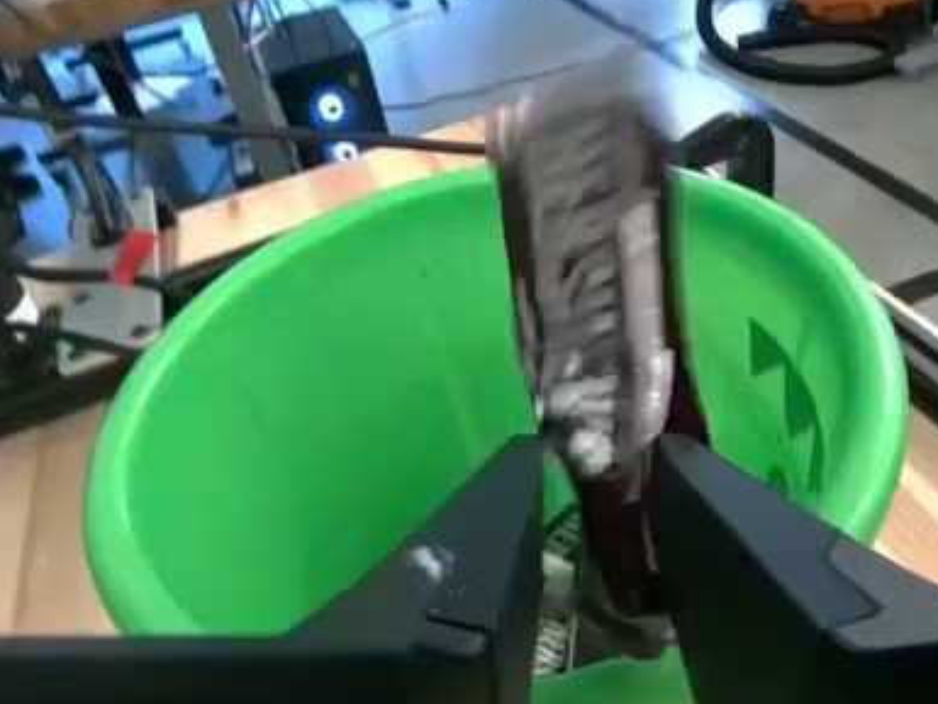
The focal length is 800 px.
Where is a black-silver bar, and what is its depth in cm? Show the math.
Pixel: (590, 322)
Endpoints: (566, 84), (659, 612)
Size in the image = sqrt((659 - 566)**2 + (612 - 84)**2) = 536 px
Actual size ~ 7.1 cm
Distance = focal length * actual size / size in the image = 800 * 7.1 / 536 = 10.6 cm
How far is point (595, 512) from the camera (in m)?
0.103
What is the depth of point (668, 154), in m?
0.107
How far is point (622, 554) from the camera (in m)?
0.103
